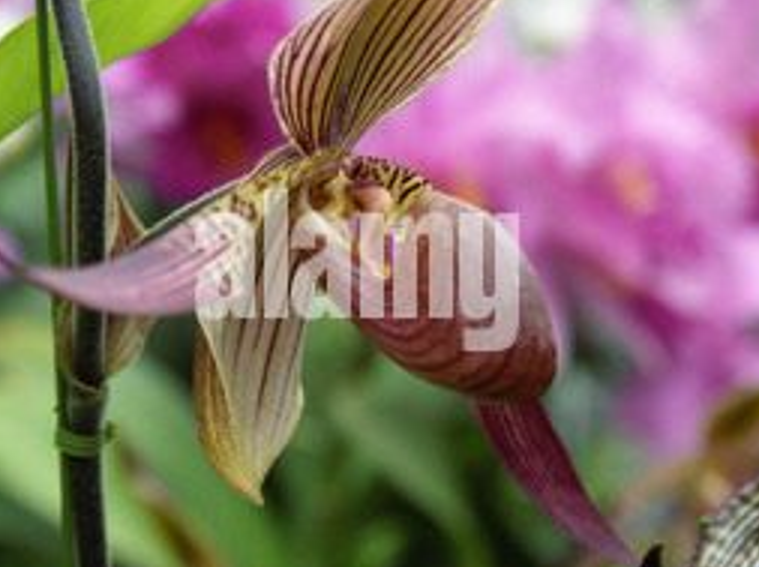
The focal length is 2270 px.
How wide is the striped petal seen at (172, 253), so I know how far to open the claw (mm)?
~15 millimetres.
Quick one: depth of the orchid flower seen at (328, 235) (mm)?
~418 millimetres.
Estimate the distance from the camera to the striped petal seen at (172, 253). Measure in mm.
~388 millimetres.
